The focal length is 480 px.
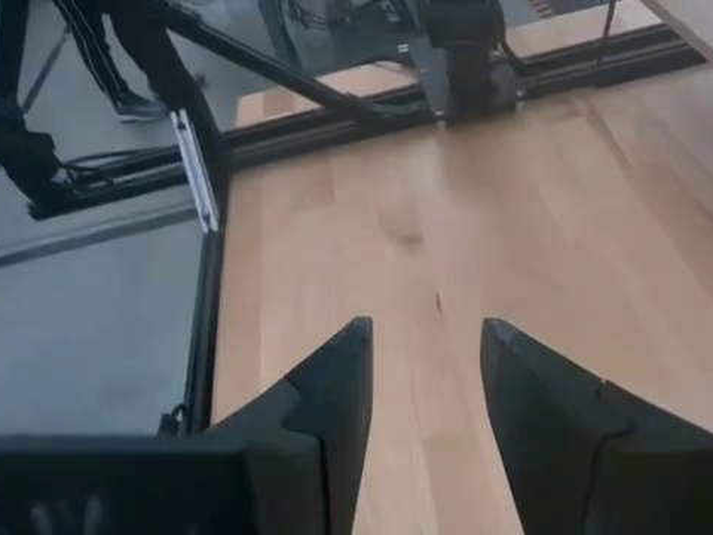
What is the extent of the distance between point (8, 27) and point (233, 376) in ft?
1.615

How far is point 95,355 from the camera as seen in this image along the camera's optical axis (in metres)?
1.570

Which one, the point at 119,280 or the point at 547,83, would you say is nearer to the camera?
the point at 547,83

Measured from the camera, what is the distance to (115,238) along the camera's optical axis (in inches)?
75.53

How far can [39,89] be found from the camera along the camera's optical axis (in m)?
2.856

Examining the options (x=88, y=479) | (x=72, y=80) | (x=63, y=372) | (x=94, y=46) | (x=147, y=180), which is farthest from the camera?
(x=72, y=80)

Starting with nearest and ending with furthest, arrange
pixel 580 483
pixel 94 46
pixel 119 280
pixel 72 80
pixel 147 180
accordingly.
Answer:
pixel 580 483 → pixel 94 46 → pixel 147 180 → pixel 119 280 → pixel 72 80

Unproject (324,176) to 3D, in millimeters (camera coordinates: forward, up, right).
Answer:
(632, 120, -40)

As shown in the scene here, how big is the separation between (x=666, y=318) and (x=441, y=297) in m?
0.202

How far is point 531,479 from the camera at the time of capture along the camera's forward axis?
80 mm

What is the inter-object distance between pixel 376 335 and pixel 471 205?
0.629 ft

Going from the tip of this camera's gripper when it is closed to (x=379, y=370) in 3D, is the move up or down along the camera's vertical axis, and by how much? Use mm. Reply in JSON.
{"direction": "down", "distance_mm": 77}

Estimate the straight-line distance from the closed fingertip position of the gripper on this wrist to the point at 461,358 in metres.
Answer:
0.340

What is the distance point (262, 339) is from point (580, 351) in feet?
0.999

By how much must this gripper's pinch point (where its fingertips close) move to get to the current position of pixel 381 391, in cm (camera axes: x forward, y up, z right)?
(32.3, -9.3, 0.6)

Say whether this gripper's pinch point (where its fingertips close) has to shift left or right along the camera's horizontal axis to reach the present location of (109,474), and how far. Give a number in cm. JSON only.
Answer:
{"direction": "left", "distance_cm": 3.5}

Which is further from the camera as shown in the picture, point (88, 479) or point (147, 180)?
point (147, 180)

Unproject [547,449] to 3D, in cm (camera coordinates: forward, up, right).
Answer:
(7.4, -2.9, 3.0)

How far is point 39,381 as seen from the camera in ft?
5.111

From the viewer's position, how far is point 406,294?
0.490 m

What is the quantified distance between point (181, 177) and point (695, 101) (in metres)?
0.673

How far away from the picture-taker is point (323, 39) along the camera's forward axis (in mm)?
2125

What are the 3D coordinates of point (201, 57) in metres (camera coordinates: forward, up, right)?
(0.603, 0.261, -0.191)

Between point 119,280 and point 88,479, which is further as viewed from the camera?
point 119,280

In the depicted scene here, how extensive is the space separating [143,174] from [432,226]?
42.8cm

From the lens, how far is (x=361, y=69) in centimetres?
75.8

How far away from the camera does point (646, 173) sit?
0.514 meters
